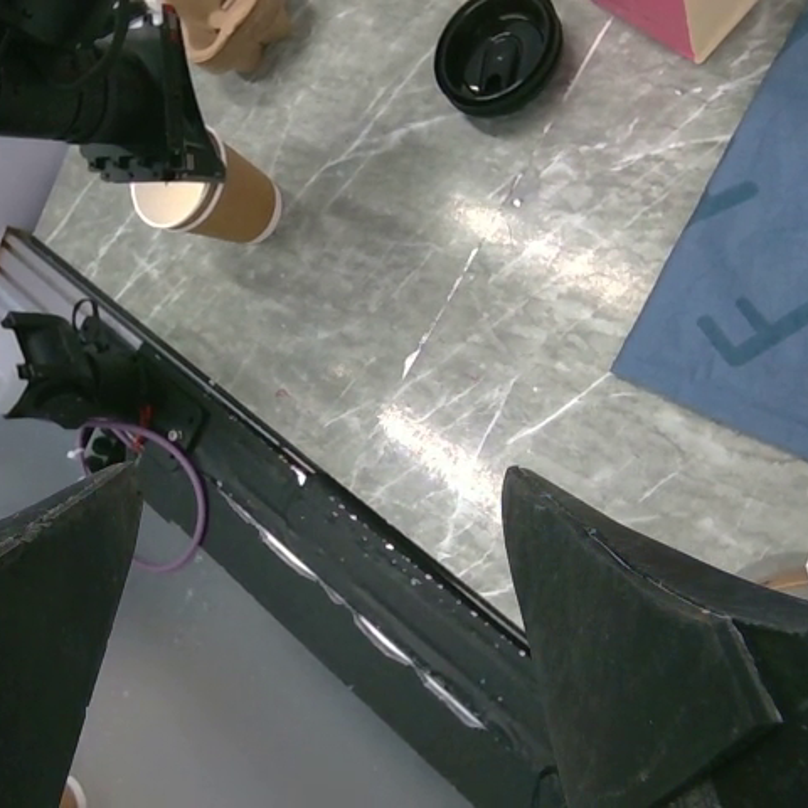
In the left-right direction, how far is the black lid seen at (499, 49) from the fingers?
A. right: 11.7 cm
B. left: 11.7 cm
A. right: 11.7 cm
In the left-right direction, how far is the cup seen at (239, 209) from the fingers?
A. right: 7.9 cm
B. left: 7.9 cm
B. left: 7.9 cm
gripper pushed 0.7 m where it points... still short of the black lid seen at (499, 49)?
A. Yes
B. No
B. No
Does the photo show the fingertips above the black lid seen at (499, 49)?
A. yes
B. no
B. no
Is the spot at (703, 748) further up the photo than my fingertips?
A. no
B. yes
A. no
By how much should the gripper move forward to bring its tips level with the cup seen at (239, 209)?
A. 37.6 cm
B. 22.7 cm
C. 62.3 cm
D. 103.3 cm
A. 37.6 cm
